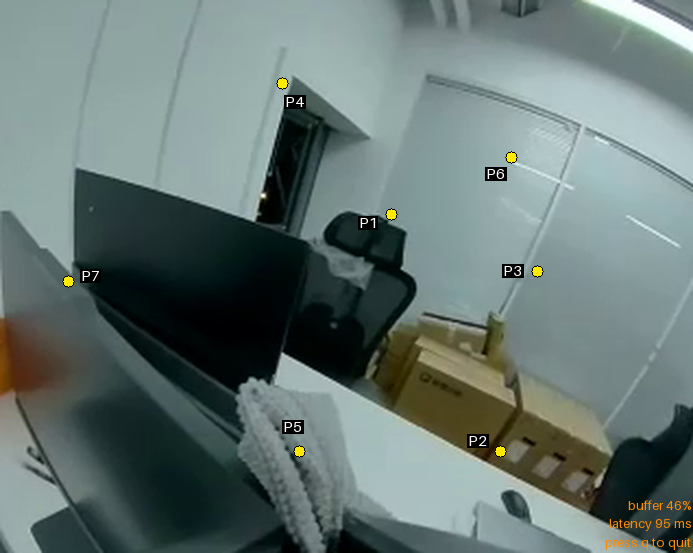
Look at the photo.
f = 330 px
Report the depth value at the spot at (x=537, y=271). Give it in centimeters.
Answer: Maybe 225 cm.
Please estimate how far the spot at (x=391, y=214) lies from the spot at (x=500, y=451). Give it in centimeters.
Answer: Just about 187 cm.
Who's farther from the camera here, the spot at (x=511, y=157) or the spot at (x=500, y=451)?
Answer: The spot at (x=511, y=157).
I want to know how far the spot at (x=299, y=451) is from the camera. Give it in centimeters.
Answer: Close to 8 cm.
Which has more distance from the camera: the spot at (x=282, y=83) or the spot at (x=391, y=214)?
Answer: It would be the spot at (x=391, y=214).
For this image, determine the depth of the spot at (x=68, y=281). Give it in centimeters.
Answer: Estimated at 20 cm.
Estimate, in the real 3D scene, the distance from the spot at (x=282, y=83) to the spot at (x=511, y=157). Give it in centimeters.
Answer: Best guess: 163 cm.
